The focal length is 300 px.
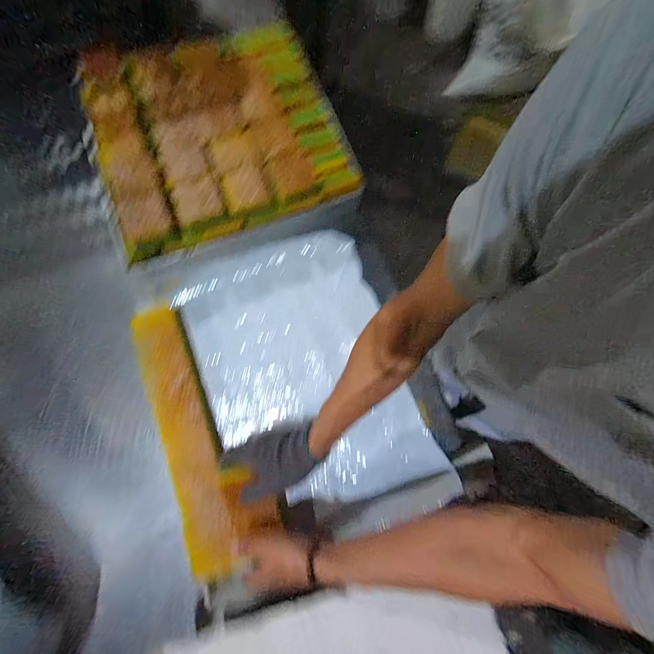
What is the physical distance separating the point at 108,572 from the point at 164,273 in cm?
47.0

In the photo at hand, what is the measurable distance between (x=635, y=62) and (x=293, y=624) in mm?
585

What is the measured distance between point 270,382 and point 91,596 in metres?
0.38

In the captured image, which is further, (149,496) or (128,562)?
(149,496)

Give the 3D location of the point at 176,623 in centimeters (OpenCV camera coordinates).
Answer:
(-21.1, 41.5, 41.4)

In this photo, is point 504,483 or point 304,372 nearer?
point 504,483

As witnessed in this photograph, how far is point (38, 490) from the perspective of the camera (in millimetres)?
471

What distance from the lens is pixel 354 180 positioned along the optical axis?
1.760ft

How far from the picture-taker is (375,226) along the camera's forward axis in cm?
55.9

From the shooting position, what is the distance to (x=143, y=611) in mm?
416

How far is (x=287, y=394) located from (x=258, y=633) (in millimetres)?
317

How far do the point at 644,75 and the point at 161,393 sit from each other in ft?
2.04

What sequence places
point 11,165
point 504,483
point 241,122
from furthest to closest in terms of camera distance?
point 11,165 > point 241,122 > point 504,483

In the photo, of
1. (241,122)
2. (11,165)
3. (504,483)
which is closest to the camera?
(504,483)

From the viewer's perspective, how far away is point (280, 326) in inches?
22.83

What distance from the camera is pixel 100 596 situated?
1.357 ft

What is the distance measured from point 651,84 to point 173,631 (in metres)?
0.69

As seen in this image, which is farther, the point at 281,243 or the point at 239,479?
the point at 281,243

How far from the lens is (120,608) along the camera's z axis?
0.41 metres

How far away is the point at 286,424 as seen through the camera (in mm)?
528

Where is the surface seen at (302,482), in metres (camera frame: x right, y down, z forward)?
(-0.040, 0.250, 0.476)

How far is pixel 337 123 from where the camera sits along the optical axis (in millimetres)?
570

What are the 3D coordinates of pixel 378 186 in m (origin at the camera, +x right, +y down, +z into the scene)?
(0.091, -0.251, 0.528)
